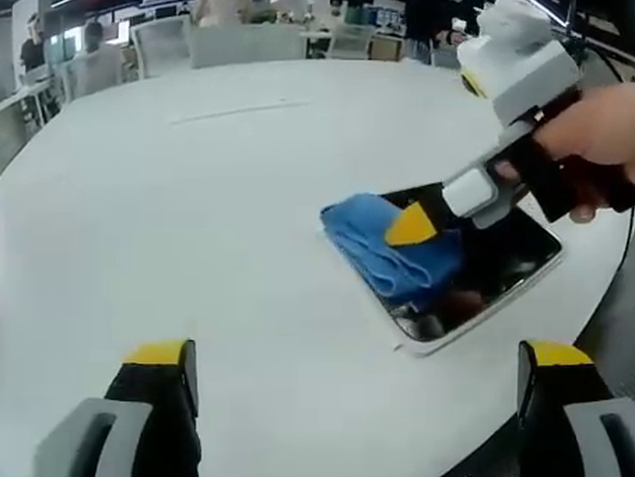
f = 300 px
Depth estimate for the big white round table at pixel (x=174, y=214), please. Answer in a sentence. The camera sees the big white round table at pixel (x=174, y=214) at a depth of 306 mm.
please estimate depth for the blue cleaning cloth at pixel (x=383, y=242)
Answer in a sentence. The blue cleaning cloth at pixel (x=383, y=242) lies at roughly 223 mm from the camera.
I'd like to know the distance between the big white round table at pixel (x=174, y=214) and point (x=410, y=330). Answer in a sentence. The distance separating the big white round table at pixel (x=174, y=214) and point (x=410, y=330) is roughly 268 mm.
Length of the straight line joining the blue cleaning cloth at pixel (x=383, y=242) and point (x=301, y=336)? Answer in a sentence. The estimated distance from point (x=301, y=336) to the blue cleaning cloth at pixel (x=383, y=242) is 93 mm.
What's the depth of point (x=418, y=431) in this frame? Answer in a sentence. The depth at point (x=418, y=431) is 142 mm.
